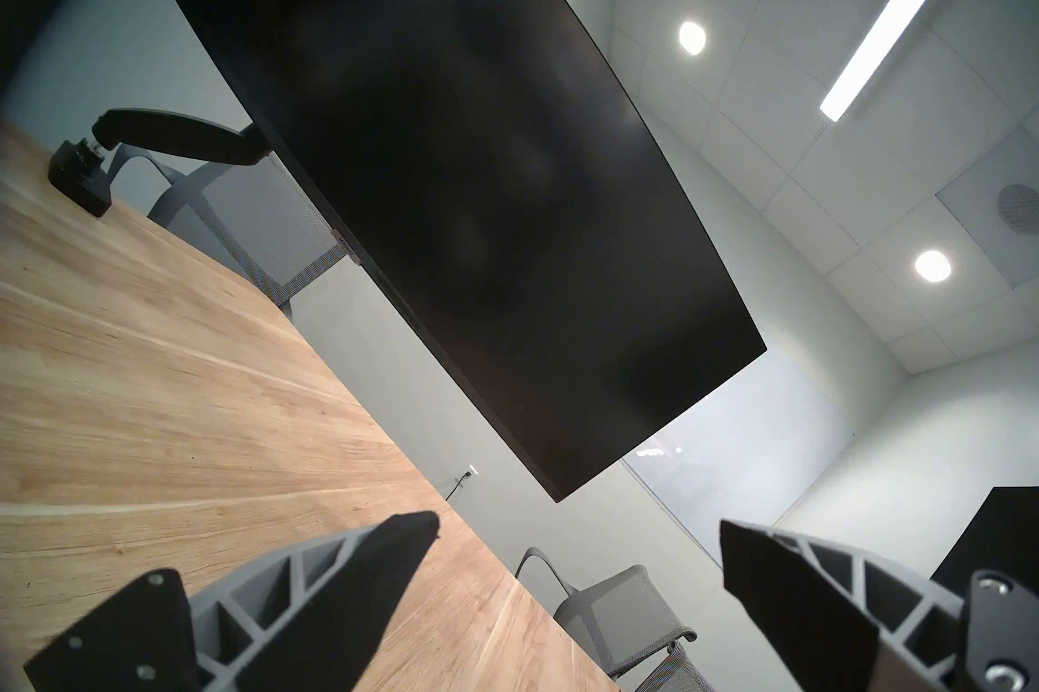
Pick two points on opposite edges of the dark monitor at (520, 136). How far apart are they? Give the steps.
Physical span: about 28.3 cm
Endpoints: (355, 253), (612, 72)
Span in pixels = sqrt((612 - 355)^2 + (253 - 72)^2) = 314 px
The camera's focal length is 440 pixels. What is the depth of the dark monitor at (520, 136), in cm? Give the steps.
Depth = focal length * physical span / span in pixels = 440 * 28.3 / 314 = 39.7 cm
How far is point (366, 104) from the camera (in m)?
0.38
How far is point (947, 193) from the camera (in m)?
1.70
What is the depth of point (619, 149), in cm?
36.9
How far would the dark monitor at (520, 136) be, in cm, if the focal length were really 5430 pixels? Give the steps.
Depth = focal length * physical span / span in pixels = 5430 * 28.3 / 314 = 489.4 cm
